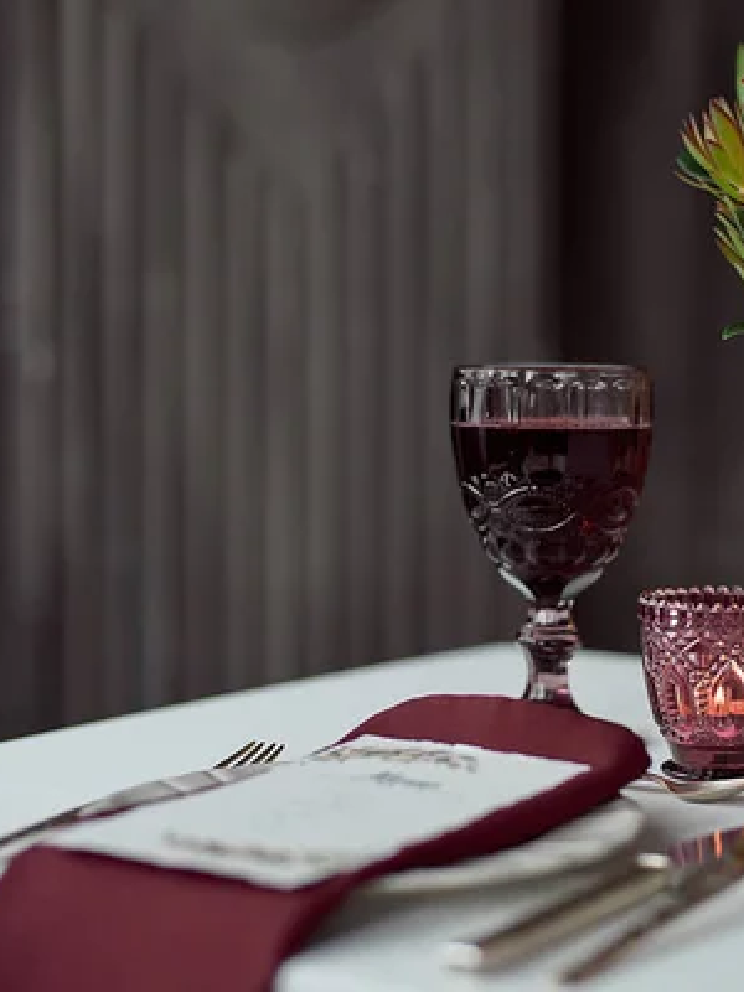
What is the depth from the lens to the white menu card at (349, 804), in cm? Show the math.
Edges: (47, 841), (588, 767)
Real size parallel to the image plane ≈ 22.2 cm
Apparent size = √((588 - 47)² + (841 - 767)²) = 546 px
Focal length ≈ 1650 px
Distance from the camera = focal length × real size / apparent size = 1650 × 22.2 / 546 = 67.1 cm
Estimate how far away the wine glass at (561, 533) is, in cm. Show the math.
Edges: (555, 364), (555, 704)
Real size parallel to the image plane ≈ 20.4 cm
Apparent size = 704 - 364 = 340 px
Distance from the camera = focal length × real size / apparent size = 1650 × 20.4 / 340 = 99.0 cm
